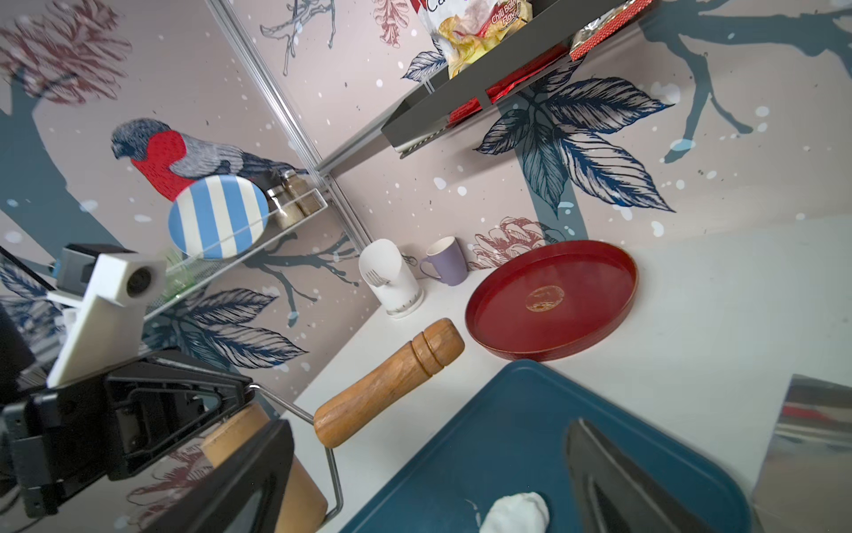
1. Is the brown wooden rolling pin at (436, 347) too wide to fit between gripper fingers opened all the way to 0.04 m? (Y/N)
N
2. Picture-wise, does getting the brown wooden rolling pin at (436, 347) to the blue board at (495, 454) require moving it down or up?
down
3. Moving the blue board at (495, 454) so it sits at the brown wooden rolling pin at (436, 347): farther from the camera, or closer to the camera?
closer
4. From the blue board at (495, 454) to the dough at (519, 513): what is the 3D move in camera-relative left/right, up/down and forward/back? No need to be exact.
right 0.01 m, then down 0.01 m, then back 0.07 m
